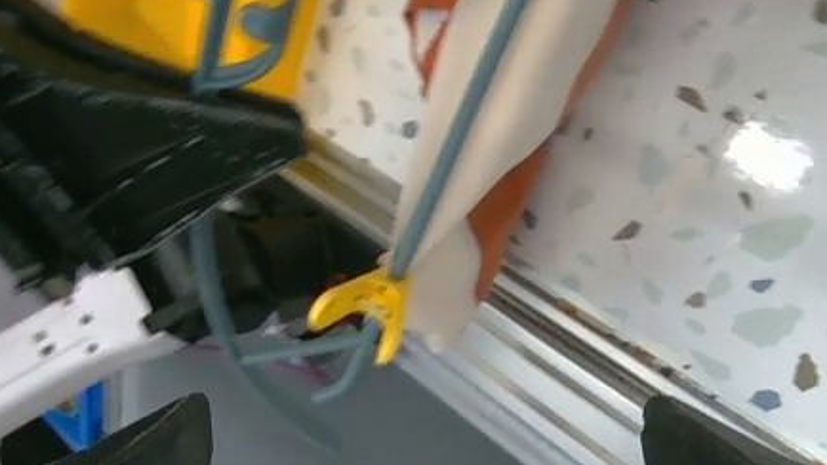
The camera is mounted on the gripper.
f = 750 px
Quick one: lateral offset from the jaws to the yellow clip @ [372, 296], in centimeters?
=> It comes to 2.2cm to the left.
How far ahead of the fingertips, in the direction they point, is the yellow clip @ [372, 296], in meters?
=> The yellow clip @ [372, 296] is 0.111m ahead.
